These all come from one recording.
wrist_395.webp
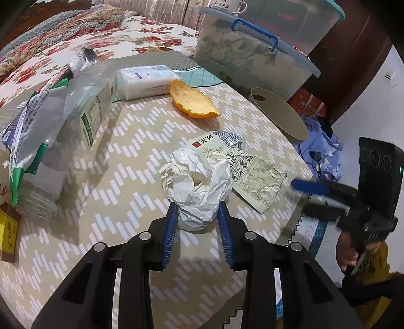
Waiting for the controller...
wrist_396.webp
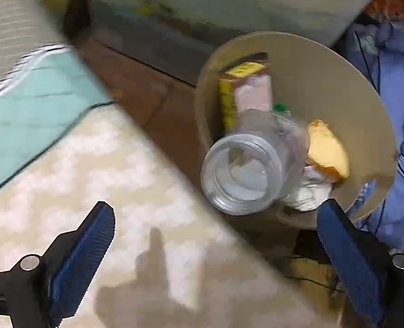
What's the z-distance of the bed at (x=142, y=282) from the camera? about 157 mm
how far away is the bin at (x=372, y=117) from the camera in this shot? about 278 mm
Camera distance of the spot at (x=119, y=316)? about 146 mm
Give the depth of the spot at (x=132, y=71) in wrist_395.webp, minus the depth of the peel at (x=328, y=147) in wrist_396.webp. -140 mm
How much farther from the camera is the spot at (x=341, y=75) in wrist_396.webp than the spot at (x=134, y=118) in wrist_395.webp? 109 mm
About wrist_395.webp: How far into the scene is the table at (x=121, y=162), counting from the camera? about 145 mm
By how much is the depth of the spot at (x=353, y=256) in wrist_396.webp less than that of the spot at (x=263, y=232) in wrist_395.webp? 79 mm
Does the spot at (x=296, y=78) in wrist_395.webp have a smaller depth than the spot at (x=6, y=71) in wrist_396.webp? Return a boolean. false
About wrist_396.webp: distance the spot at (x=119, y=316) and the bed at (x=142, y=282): about 27 mm
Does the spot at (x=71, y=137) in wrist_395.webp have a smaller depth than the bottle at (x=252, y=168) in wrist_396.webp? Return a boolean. true
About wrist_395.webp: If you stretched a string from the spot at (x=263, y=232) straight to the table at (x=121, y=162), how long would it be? about 173 mm
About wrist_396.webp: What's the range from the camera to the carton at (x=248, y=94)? about 279 mm
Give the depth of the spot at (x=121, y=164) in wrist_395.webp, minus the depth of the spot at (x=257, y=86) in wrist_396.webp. -130 mm
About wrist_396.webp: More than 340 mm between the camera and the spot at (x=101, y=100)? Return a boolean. false
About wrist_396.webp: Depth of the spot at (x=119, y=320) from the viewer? about 145 mm
